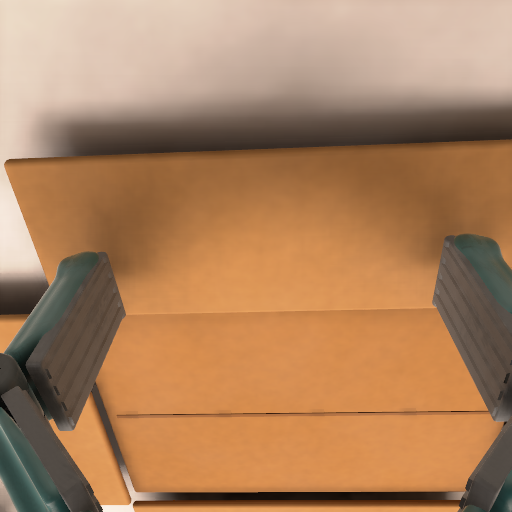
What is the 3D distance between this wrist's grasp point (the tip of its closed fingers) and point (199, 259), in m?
0.027

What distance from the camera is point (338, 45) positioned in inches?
5.03

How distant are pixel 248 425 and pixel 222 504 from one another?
0.060 meters

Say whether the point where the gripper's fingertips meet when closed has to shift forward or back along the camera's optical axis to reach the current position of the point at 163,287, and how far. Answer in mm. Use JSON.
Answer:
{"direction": "forward", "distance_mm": 18}

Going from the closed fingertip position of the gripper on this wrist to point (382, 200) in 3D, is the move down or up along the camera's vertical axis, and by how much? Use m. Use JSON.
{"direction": "up", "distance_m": 0.022}

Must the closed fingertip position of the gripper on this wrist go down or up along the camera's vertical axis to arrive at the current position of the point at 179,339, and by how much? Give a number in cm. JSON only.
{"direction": "down", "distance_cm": 2.7}

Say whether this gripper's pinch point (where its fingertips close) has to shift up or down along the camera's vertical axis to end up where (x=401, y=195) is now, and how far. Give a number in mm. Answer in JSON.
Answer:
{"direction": "up", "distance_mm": 24}

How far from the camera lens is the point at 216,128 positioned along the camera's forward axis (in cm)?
14.2

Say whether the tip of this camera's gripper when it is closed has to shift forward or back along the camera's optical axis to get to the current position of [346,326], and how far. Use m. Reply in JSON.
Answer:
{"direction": "forward", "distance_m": 0.035}

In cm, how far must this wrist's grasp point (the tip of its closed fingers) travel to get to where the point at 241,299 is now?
2.5

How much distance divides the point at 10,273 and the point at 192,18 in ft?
0.388

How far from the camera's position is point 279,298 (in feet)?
0.512

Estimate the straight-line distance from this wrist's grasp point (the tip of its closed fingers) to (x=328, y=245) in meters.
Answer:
0.021

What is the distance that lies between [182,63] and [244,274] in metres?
0.068

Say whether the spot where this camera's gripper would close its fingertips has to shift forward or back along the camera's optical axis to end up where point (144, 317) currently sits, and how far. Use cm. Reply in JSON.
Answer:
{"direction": "forward", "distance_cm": 3.5}

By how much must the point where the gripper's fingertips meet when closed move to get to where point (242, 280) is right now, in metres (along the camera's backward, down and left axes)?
(-0.016, 0.002, 0.010)

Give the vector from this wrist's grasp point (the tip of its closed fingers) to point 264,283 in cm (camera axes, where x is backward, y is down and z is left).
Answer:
(-1.6, 0.3, 0.3)

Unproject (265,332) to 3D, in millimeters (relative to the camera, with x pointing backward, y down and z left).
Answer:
(-174, 30, -4)

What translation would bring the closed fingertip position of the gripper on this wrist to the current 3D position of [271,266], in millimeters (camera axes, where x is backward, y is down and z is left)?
(-12, -2, 0)

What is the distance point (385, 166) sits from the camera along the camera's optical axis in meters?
0.128
